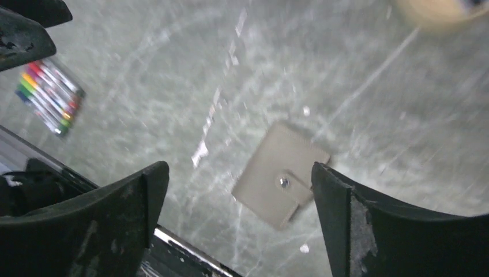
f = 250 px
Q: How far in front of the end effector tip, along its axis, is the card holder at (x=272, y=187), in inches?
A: 2.6 inches
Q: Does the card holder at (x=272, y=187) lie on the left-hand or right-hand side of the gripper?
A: right
